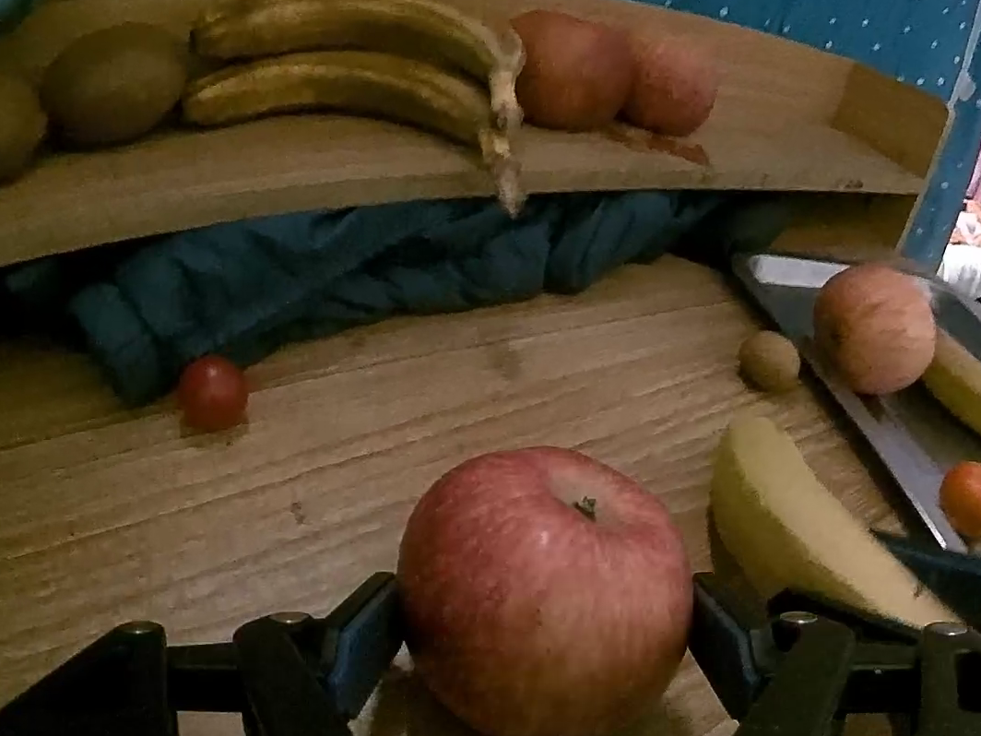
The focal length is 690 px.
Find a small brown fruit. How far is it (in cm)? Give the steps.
Pixel: (769, 361)
Edge pixels: (769, 330), (769, 394)
Span in the image = 394 − 330 = 64 px
Real span ≈ 2.9 cm
Distance = focal length × real span ÷ span in the image = 690 × 2.9 ÷ 64 = 31.3 cm
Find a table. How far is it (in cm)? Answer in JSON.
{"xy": [77, 524], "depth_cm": 17.5}
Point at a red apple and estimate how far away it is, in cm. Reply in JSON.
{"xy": [545, 598], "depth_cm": 12.4}
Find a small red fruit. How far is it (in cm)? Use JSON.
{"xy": [213, 390], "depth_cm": 21.1}
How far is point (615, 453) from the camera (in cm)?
25.4
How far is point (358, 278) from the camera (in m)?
0.268
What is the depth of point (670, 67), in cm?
33.9
